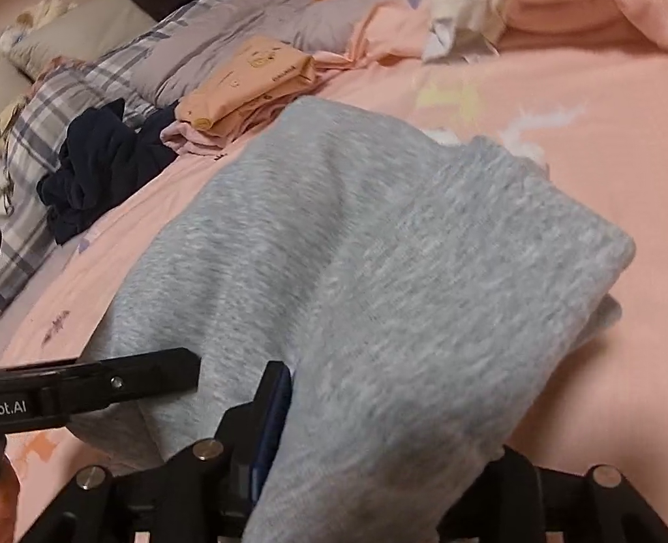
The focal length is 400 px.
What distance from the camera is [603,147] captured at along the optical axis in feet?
0.67

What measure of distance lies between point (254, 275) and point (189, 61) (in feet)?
2.61

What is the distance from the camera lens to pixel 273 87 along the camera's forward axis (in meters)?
0.45

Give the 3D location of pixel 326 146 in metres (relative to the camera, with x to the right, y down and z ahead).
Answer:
(-0.004, -0.063, 0.197)

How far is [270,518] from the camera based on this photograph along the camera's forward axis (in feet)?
0.21

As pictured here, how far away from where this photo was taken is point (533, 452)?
122 millimetres

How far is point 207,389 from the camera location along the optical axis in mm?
155

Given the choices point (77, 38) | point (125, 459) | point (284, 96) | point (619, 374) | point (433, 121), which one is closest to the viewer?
point (619, 374)

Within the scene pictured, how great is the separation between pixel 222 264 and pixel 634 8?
373mm

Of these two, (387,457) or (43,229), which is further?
(43,229)

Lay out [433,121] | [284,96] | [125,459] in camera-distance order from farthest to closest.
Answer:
[284,96] → [433,121] → [125,459]

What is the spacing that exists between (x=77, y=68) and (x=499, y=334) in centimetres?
114.1

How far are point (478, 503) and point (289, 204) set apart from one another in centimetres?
14.3

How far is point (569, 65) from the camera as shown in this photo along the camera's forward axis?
0.915ft

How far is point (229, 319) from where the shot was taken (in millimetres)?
163

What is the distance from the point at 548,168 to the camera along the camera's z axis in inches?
8.33

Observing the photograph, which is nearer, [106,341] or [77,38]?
[106,341]

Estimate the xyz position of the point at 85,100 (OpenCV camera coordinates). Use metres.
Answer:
(-0.563, -0.382, 0.713)

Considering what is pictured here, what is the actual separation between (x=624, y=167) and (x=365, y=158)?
0.16m

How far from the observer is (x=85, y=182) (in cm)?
49.8

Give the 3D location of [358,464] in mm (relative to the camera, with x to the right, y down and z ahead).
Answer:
(4, 36, 68)

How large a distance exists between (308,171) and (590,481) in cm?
16.8
